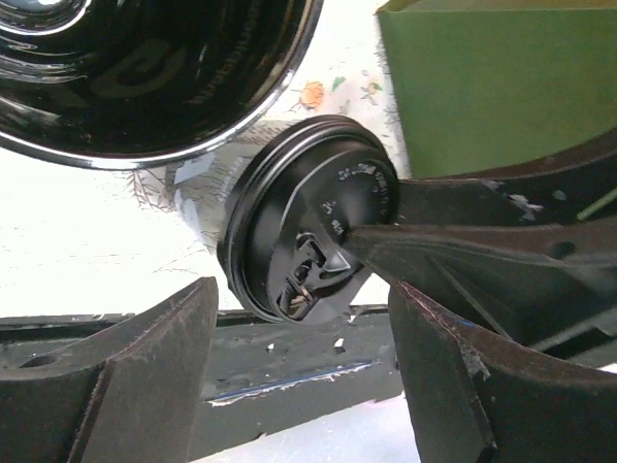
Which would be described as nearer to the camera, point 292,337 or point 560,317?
point 560,317

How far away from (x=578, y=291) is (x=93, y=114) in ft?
0.50

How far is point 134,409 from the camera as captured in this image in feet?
0.26

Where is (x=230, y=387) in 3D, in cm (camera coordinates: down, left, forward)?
(12.2, 6.1, 31.3)

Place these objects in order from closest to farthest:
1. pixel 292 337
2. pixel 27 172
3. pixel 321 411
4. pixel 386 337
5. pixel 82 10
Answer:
1. pixel 82 10
2. pixel 27 172
3. pixel 292 337
4. pixel 321 411
5. pixel 386 337

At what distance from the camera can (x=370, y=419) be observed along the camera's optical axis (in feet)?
1.65

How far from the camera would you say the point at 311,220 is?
0.505 feet

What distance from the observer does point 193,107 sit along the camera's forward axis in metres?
0.10

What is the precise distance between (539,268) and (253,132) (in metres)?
0.17

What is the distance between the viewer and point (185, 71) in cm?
11.0

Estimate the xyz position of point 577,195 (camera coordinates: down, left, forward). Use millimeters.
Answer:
(-15, -109, 164)

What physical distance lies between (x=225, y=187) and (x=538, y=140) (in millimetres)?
189

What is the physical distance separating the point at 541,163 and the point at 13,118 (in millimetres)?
183

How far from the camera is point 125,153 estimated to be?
0.252 feet

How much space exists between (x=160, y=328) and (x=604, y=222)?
0.14 metres

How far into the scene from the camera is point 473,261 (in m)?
0.15

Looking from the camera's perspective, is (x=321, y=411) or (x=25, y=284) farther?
(x=321, y=411)

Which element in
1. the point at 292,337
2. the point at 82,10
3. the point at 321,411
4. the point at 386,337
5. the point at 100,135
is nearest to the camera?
the point at 100,135

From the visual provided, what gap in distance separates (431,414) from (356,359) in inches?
13.38

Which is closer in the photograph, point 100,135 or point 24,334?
point 100,135

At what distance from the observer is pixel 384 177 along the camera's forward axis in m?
0.17

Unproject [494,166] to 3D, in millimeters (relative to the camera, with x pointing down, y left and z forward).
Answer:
(-45, -129, 281)

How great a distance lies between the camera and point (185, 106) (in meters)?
0.10
